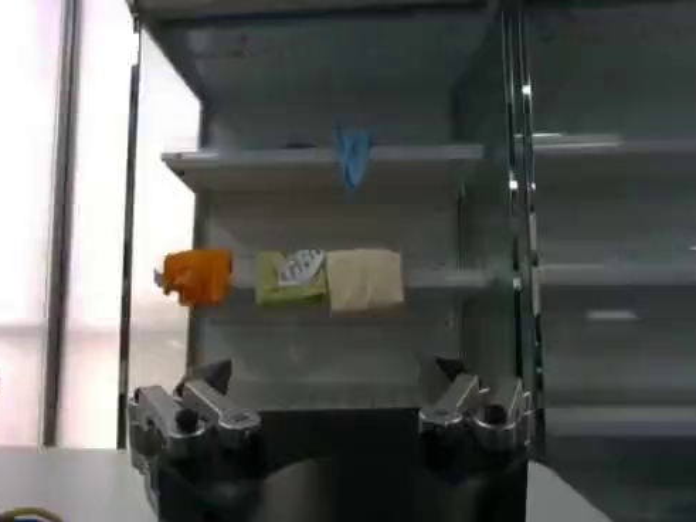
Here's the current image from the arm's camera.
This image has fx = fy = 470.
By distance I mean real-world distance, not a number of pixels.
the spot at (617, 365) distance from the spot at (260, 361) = 1.13m.
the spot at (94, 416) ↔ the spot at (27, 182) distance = 1.05m.
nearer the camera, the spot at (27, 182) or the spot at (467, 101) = The spot at (467, 101).
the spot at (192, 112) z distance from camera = 1.63m.
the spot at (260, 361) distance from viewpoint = 1.57m.
